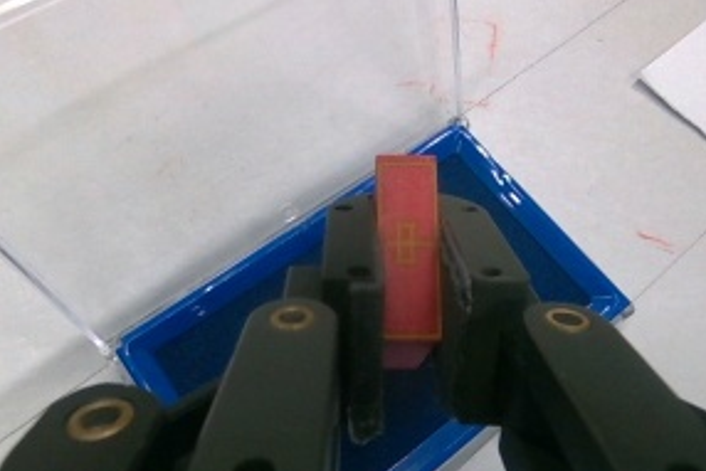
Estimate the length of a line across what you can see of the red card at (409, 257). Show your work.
True span: about 4.3 cm
Edge pixels: (404, 157), (415, 367)
Apparent span = sqrt((415 - 404)^2 + (367 - 157)^2) = 210 px
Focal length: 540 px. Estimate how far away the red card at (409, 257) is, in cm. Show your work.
Distance = focal length * true span / apparent span = 540 * 4.3 / 210 = 11.1 cm
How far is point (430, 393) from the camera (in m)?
0.15
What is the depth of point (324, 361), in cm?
7.1
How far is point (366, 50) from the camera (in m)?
0.21
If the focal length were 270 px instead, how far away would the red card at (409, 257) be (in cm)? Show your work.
Distance = focal length * true span / apparent span = 270 * 4.3 / 210 = 5.5 cm
